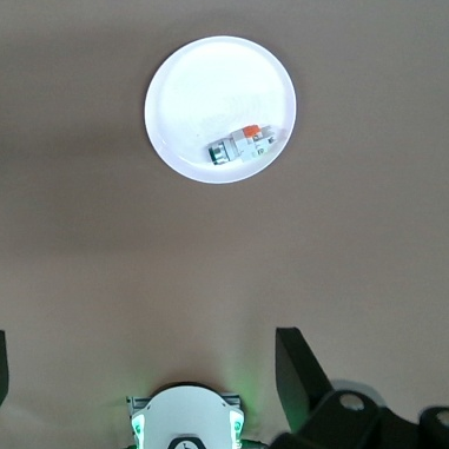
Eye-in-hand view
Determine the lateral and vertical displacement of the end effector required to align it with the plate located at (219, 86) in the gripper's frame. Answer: right 2.9 inches; up 4.6 inches
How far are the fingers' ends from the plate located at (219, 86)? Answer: 17.1 inches
